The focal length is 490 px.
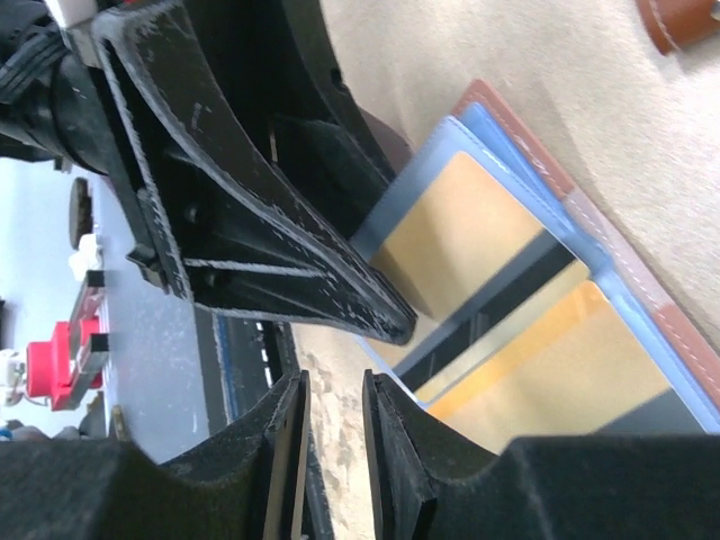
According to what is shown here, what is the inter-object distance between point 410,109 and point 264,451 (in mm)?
172

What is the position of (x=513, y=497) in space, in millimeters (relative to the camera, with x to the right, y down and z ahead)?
(12, 17, 37)

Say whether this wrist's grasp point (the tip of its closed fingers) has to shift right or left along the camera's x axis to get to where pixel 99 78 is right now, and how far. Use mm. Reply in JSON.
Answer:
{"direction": "left", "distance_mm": 64}

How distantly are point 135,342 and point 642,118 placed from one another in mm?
602

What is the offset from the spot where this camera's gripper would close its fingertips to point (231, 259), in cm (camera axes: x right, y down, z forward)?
(-3.6, -4.1, 1.8)

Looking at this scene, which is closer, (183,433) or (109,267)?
(183,433)

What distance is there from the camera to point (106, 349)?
2.446ft

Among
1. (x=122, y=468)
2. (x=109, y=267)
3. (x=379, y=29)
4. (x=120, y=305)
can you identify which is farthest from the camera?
(x=109, y=267)

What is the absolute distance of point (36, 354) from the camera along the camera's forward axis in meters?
0.954

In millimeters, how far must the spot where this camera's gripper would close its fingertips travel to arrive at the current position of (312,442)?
147

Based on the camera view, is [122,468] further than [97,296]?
No

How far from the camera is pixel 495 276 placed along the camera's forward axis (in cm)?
16.1

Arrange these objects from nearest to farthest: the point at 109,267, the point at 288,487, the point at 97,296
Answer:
the point at 288,487
the point at 109,267
the point at 97,296

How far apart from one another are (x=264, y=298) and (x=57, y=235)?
322.5 cm

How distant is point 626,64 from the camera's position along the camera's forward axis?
0.470 feet

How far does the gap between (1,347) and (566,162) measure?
308.8cm

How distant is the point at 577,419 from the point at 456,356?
47 millimetres

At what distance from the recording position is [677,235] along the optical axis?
131mm

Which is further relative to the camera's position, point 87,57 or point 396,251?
point 396,251

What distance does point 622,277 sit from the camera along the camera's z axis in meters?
0.138

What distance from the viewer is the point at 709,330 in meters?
0.125

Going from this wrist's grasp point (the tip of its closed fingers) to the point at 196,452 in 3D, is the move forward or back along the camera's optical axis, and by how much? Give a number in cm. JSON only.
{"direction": "back", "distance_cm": 6.5}

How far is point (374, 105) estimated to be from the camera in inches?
9.37

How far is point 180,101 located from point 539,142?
0.113m

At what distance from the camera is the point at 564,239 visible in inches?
5.72

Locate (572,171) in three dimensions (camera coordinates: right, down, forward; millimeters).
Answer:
(67, -31, 156)

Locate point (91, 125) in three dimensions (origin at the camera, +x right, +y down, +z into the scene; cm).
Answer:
(-8.1, -4.3, 14.3)
